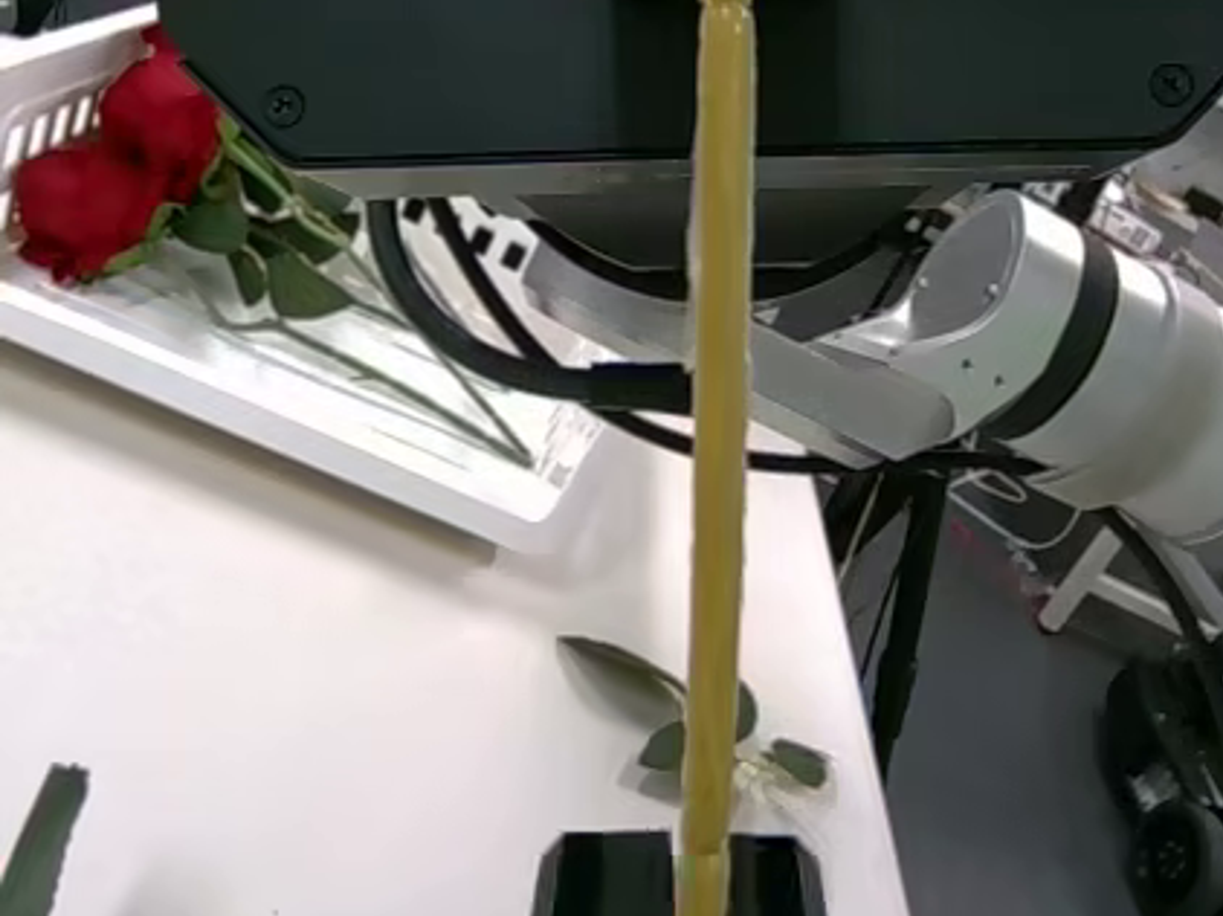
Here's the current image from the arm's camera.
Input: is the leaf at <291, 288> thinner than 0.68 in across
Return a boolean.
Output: False
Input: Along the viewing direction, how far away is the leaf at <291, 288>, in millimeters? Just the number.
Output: 631
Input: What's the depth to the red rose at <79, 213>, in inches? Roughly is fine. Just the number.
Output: 23
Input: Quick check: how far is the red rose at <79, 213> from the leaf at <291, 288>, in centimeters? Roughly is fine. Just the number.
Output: 11
